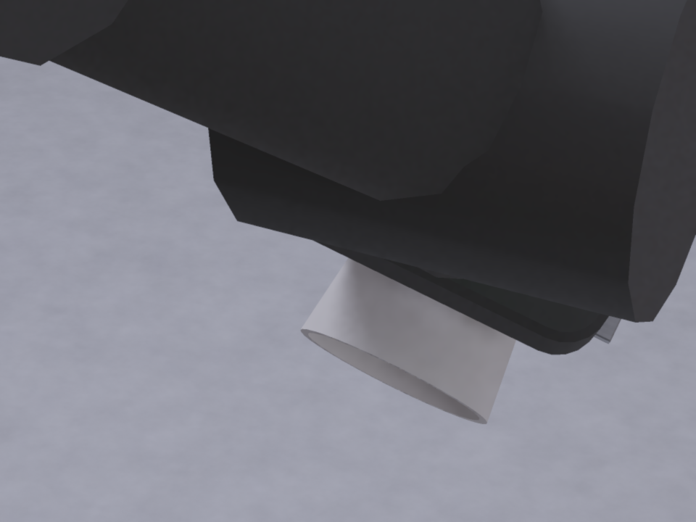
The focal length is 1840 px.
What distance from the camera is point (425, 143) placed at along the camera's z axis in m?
0.37

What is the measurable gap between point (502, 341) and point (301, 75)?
305 millimetres

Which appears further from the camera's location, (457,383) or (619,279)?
(457,383)

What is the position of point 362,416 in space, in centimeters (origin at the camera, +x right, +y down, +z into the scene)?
(1.6, 17.0, 202.0)

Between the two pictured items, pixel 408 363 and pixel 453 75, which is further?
pixel 408 363

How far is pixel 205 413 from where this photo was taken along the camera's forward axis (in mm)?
2007

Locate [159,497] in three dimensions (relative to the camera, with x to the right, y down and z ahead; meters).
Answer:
(-0.190, 0.239, 1.860)

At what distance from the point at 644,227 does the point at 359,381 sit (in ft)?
5.60

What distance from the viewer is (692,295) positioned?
2.32m

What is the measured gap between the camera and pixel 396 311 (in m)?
0.61

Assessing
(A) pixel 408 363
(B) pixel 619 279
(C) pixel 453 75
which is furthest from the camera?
(A) pixel 408 363

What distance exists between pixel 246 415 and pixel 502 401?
29.0 centimetres

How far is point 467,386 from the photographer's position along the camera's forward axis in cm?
61.6

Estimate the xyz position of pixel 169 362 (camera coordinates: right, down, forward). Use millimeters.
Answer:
(-203, 115, 2099)

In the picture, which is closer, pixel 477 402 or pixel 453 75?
pixel 453 75

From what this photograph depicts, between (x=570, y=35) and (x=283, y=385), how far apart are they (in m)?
1.71

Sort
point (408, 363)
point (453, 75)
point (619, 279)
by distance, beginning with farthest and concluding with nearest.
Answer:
point (408, 363) → point (619, 279) → point (453, 75)

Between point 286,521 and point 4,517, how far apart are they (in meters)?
0.28

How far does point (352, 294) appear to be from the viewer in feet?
2.04

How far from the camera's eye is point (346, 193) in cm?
40.1

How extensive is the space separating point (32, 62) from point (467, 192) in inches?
5.60

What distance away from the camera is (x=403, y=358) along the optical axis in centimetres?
60.7

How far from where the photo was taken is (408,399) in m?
2.06
